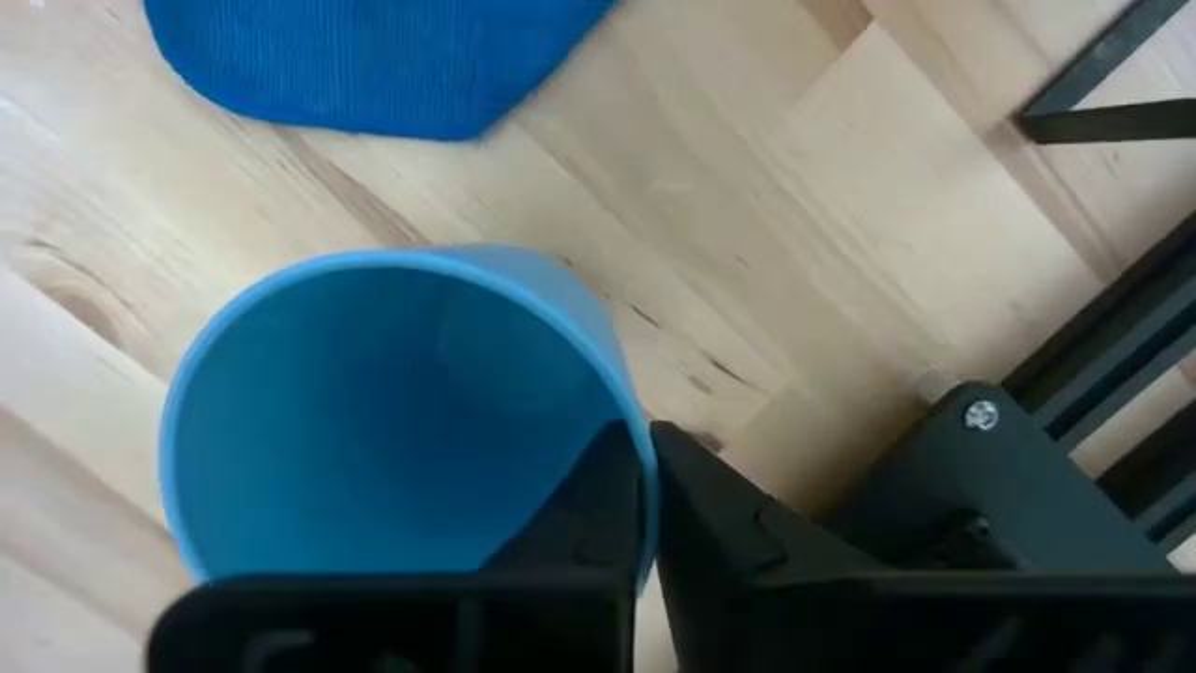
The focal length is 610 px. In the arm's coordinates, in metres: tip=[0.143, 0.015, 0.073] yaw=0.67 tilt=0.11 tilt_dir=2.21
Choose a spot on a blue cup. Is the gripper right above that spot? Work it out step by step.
Blue cup: at (400, 386)
Going straight down, the gripper lands at: (627, 332)
Error right in the picture: about -0.062 m
Error up in the picture: about -0.007 m
Picture right, in the arm's axes = (cos(yaw), sin(yaw)) = (cos(0.67), sin(0.67)) = (0.784, 0.621)
Picture up, in the arm's axes = (-sin(yaw), cos(yaw)) = (-0.621, 0.784)
Move = error right * picture right + error up * picture up = -0.062 * (0.784, 0.621) + (-0.007) * (-0.621, 0.784) = (-0.044, -0.044) m
Target = tip + move = (0.143, 0.015) + (-0.044, -0.044) = (0.099, -0.029) m
Distance to move = sqrt((-0.044)^2 + (-0.044)^2) = 0.062 m
Lined up (within 0.02 m)? 0.062 >= 0.02, so no
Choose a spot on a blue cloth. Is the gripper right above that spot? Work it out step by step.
Blue cloth: at (417, 68)
Going straight down, the gripper lands at: (627, 332)
Error right in the picture: about -0.059 m
Error up in the picture: about 0.076 m
Picture right, in the arm's axes = (cos(yaw), sin(yaw)) = (cos(0.67), sin(0.67)) = (0.784, 0.621)
Picture up, in the arm's axes = (-sin(yaw), cos(yaw)) = (-0.621, 0.784)
Move = error right * picture right + error up * picture up = -0.059 * (0.784, 0.621) + 0.076 * (-0.621, 0.784) = (-0.093, 0.023) m
Target = tip + move = (0.143, 0.015) + (-0.093, 0.023) = (0.050, 0.038) m
Distance to move = sqrt((-0.093)^2 + 0.023^2) = 0.096 m
Lined up (within 0.02 m)? 0.096 >= 0.02, so no
